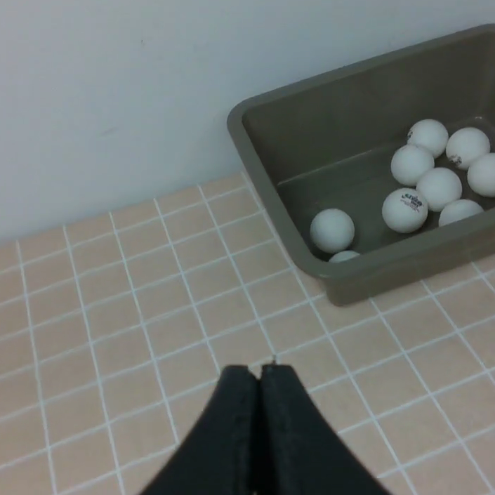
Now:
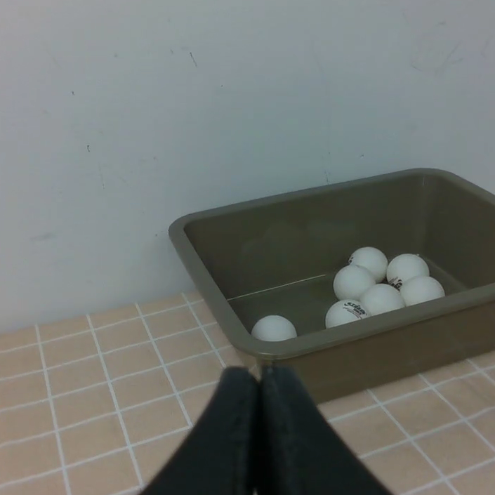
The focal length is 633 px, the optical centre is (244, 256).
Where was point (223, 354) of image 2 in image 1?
[285, 247]
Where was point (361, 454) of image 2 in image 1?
[412, 346]
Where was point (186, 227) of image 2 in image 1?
[243, 117]
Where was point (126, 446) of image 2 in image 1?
[203, 338]
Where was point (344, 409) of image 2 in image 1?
[398, 300]
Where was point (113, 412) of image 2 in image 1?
[188, 304]
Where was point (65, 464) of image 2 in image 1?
[154, 355]
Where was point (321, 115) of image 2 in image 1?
out of view
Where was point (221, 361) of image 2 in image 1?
[284, 254]
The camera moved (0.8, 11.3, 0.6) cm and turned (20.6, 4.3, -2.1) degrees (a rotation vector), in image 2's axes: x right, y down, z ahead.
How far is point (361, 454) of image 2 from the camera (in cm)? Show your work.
Match in image 1: (412, 346)
Lens distortion: small
Without the rotation = (412, 346) rotated by (-20.6, -4.3, 2.1) degrees = (371, 605)
Shift in y = 605 - 454 = 151 px
Pixels from centre = 605 - 256 = 349 px
Depth = (focal length · move down - pixels from centre · move ahead) / shift = (633 · 11.3 - 349 · 0.6) / 151 = (7152.9 - 209.4) / 151 = 6943.5 / 151 = 46.0 cm
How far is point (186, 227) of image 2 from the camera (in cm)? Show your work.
Match in image 1: (243, 117)
Lens distortion: small
Without the rotation = (243, 117) rotated by (-20.6, -4.3, 2.1) degrees = (196, 347)
Shift in y = 347 - 227 = 120 px
Pixels from centre = 347 - 256 = 91 px
Depth = (focal length · move down - pixels from centre · move ahead) / shift = (633 · 11.3 - 91 · 0.6) / 120 = (7152.9 - 54.6) / 120 = 7098.3 / 120 = 59.2 cm
